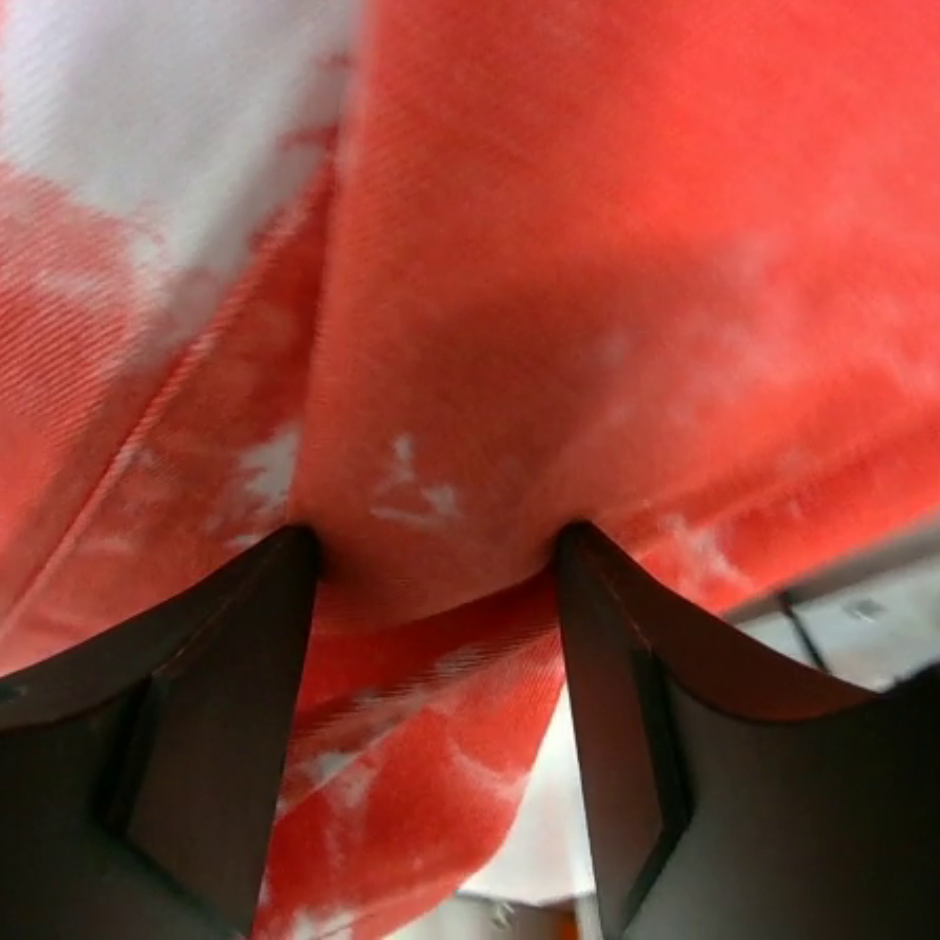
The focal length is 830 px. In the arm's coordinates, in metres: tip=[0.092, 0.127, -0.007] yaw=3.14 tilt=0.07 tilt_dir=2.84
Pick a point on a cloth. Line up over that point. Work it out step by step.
Cloth: at (667, 245)
Spot straight below the gripper: (428, 525)
Error right in the picture ≈ 0.034 m
Error up in the picture ≈ 0.058 m
Picture right, in the arm's axes = (cos(yaw), sin(yaw)) = (cos(3.14), sin(3.14)) = (-1.000, 0.002)
Picture up, in the arm's axes = (-sin(yaw), cos(yaw)) = (-0.002, -1.000)
Move = error right × picture right + error up × picture up = 0.034 × (-1.000, 0.002) + 0.058 × (-0.002, -1.000) = (-0.034, -0.058) m
Goal = tip + move = (0.092, 0.127) + (-0.034, -0.058) = (0.058, 0.069) m
Length of the move = √((-0.034)² + (-0.058)²) = 0.067 m
Lined up already (within 0.02 m)? 0.067 ≥ 0.02, so no
